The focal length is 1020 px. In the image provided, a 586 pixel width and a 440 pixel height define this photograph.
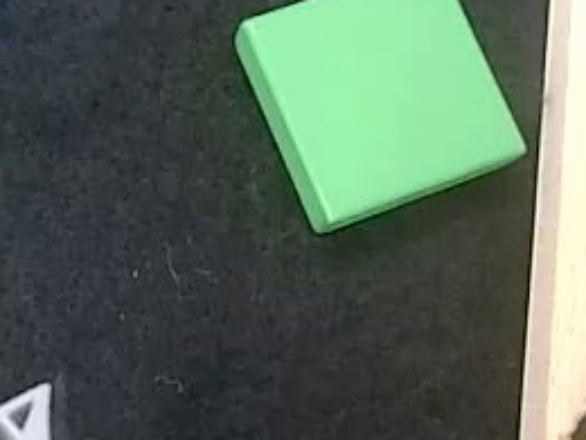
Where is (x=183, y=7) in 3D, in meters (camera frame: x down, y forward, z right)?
(-0.035, 0.170, -0.018)

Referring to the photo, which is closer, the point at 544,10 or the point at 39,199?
the point at 39,199

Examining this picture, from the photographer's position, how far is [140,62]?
16.5cm

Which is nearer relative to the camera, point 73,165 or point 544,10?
point 73,165

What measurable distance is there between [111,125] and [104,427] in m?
0.048

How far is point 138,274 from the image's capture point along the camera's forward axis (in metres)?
0.157

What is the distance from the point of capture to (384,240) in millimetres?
168

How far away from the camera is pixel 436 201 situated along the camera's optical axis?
0.562 feet

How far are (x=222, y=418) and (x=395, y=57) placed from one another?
2.48 inches

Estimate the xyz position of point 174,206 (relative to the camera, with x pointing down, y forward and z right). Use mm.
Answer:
(-2, 161, -18)

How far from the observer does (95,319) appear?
0.153 meters

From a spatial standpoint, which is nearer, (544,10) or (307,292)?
(307,292)

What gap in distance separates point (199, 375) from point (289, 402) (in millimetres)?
14

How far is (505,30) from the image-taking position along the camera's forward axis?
182 mm

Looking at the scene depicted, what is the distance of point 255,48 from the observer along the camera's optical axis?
16.3 cm

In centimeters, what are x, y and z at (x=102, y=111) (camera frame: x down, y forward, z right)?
(-1.7, 16.2, -3.0)

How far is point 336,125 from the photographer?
0.163m

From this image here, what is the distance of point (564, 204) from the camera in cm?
17.2

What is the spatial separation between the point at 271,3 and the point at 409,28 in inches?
0.89

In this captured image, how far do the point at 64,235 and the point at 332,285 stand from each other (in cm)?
4.3
